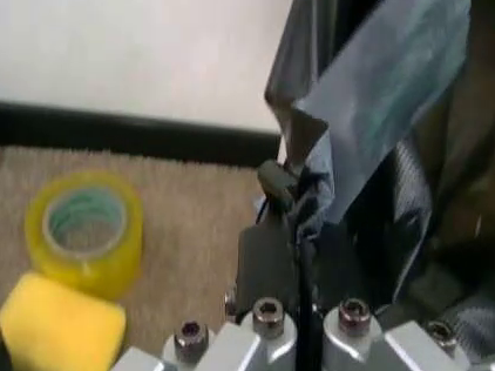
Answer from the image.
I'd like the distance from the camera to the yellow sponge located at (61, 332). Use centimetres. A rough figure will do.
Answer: About 36 centimetres
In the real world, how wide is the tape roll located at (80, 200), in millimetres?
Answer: About 121 millimetres
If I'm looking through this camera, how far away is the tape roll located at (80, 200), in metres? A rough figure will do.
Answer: About 0.45 metres
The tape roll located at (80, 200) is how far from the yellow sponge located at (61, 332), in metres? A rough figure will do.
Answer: About 0.14 metres
